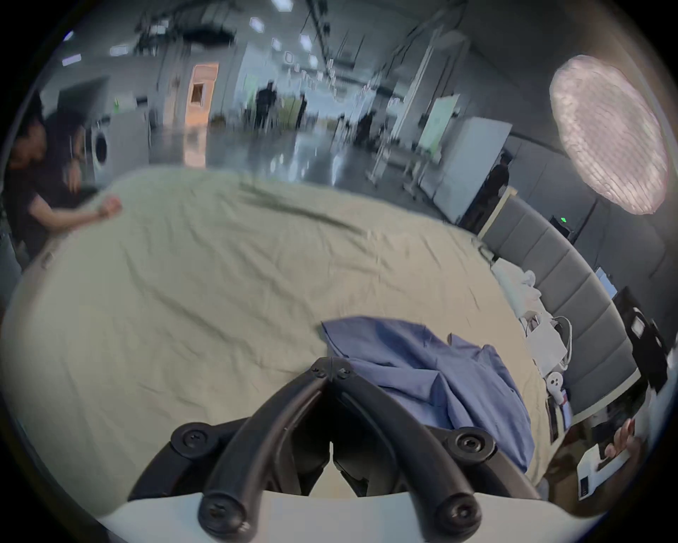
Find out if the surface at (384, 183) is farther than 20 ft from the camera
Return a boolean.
False
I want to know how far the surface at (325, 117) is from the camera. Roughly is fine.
Roughly 16 ft.
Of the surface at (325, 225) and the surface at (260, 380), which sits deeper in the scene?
The surface at (325, 225).
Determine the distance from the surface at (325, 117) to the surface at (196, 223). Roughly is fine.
Roughly 22 ft.
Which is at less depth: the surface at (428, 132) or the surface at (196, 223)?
The surface at (196, 223).
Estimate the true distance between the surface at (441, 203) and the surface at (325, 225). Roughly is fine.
Roughly 11 ft.
